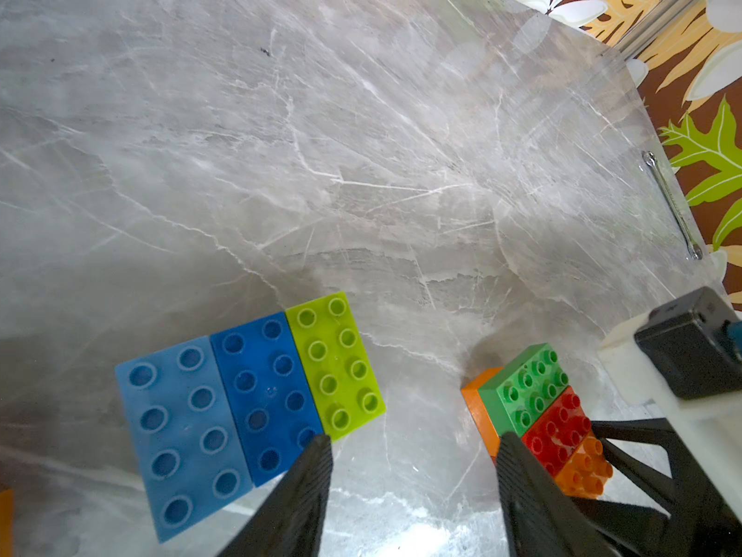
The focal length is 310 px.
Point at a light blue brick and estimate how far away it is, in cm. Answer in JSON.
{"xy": [183, 434], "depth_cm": 12.1}
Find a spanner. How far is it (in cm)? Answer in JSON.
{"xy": [671, 204], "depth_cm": 50.0}
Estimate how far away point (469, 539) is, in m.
0.201
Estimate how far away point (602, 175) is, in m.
0.426
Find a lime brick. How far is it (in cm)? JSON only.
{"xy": [337, 364], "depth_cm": 15.7}
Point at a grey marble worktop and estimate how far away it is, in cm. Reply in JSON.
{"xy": [308, 168], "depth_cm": 22.4}
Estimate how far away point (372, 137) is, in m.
0.260
